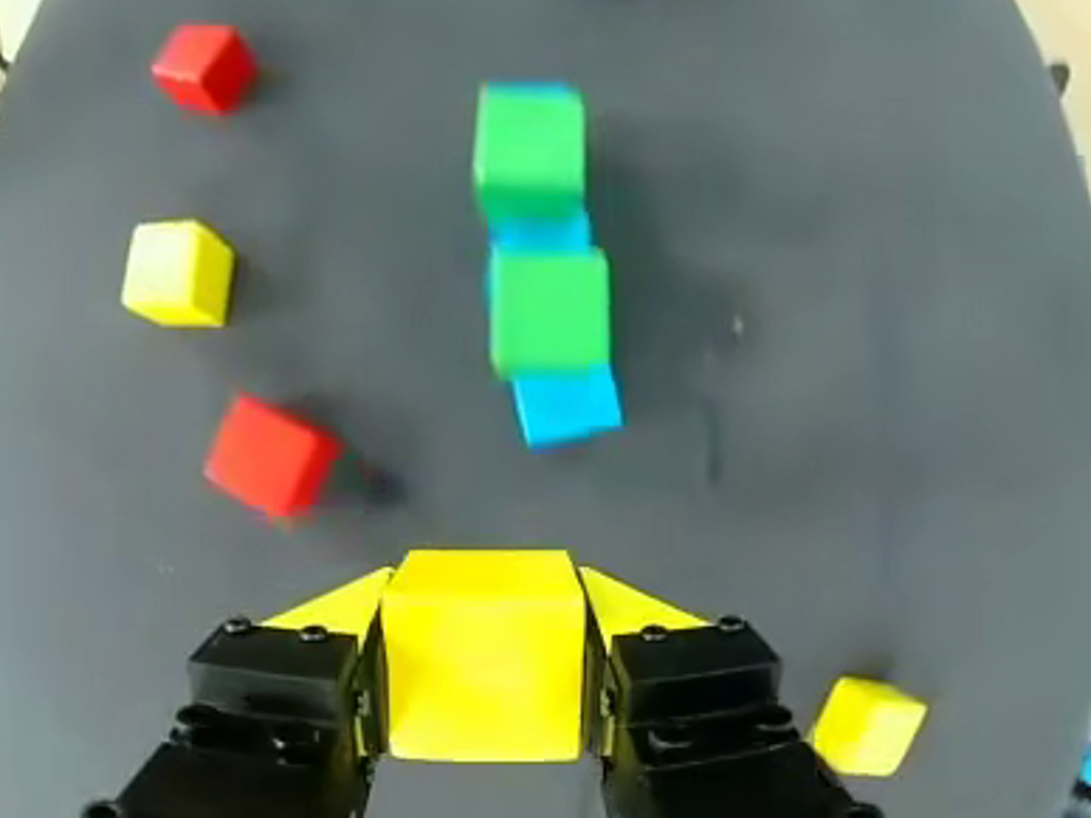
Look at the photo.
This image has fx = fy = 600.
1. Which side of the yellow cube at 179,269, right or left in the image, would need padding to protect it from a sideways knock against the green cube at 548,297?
Right.
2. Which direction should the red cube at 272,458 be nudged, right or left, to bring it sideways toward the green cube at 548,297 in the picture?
Right.
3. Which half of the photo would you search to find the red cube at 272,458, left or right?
Left.
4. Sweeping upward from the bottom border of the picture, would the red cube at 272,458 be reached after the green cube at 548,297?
No.
